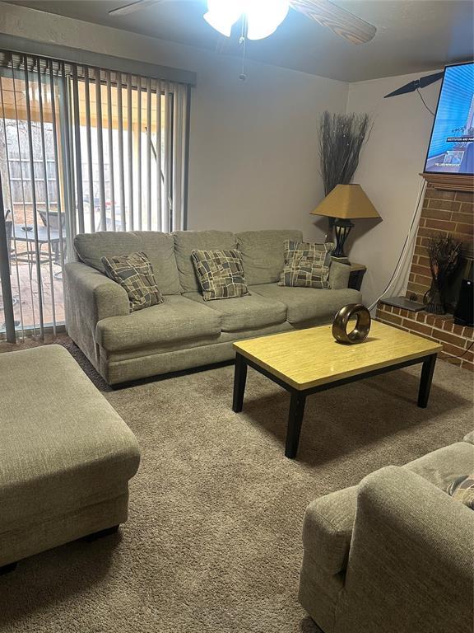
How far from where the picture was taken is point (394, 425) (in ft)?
8.82

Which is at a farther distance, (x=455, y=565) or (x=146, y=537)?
(x=146, y=537)

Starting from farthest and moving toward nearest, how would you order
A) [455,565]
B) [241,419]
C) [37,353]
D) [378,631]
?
[241,419] > [37,353] > [378,631] > [455,565]

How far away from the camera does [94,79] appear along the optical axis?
11.0 ft

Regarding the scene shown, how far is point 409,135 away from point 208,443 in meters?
3.58

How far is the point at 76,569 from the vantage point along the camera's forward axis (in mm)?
1603

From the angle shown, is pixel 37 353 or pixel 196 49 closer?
pixel 37 353

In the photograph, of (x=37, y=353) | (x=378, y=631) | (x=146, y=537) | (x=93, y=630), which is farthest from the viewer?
(x=37, y=353)

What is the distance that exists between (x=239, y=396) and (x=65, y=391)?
1124mm

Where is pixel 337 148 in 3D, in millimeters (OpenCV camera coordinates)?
(1074, -1784, 4742)

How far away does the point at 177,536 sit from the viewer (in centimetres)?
178

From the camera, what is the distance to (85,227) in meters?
3.67

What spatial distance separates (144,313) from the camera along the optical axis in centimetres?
297

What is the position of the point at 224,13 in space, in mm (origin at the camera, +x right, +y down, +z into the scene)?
(-53, -1262, 1857)

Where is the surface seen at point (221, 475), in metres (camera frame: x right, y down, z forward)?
(-0.07, 0.77, 2.14)

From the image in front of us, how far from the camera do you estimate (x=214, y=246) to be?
12.5 ft

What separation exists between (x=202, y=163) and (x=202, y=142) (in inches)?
7.2

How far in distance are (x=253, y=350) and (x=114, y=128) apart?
7.27 feet

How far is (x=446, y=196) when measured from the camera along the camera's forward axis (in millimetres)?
3969

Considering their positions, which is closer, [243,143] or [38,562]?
[38,562]

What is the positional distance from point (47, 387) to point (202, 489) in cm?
82

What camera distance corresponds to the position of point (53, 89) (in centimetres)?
321

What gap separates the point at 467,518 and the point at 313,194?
14.2 ft
